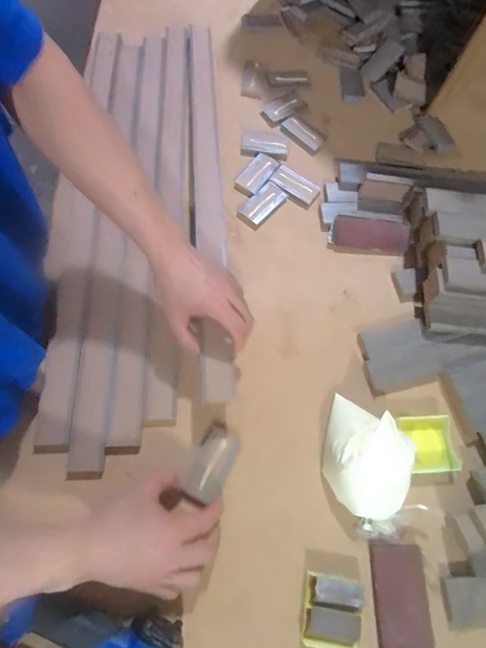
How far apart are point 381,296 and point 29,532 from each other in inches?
19.92

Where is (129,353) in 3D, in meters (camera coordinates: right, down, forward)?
(-0.144, 0.037, 0.461)

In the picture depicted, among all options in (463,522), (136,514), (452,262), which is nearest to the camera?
(136,514)

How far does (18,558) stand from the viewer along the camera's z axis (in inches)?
11.91

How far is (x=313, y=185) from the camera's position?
0.595 metres

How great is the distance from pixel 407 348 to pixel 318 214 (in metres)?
0.245

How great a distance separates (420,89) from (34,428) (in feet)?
2.683

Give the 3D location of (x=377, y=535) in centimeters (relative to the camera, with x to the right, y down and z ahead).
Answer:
(15.6, 24.4, 41.9)

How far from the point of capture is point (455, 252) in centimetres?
48.9

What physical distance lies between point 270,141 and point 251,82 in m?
0.142

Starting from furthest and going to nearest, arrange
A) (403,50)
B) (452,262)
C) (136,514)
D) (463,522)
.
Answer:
(403,50) > (452,262) > (463,522) > (136,514)

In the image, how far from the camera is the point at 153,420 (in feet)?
1.476

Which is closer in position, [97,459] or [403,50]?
[97,459]

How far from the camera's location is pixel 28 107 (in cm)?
33.8

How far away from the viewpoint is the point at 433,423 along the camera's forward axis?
1.535 ft

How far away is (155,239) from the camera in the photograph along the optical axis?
0.397 meters

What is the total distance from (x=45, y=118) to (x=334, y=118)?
503mm

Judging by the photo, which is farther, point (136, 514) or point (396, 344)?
point (396, 344)

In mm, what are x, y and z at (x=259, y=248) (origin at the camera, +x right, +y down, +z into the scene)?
(26, -116, 558)

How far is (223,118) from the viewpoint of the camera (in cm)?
62.8

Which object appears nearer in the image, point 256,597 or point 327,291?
point 256,597

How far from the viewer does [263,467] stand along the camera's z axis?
1.470 feet

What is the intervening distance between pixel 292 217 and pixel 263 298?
14.8cm
